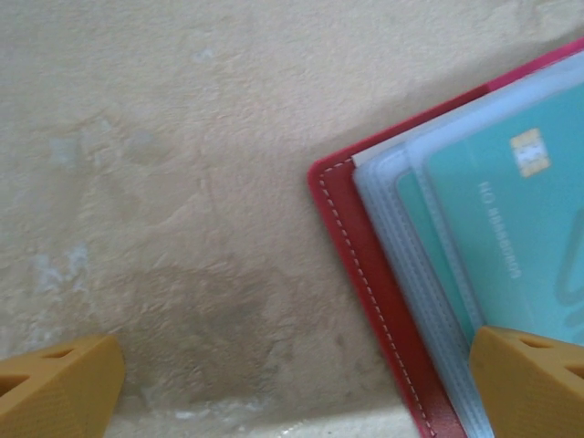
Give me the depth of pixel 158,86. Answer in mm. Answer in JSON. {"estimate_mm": 94}
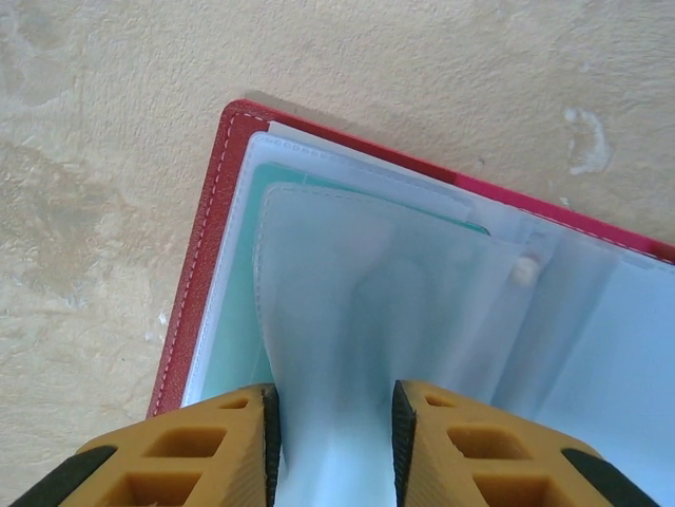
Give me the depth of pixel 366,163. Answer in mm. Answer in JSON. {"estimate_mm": 92}
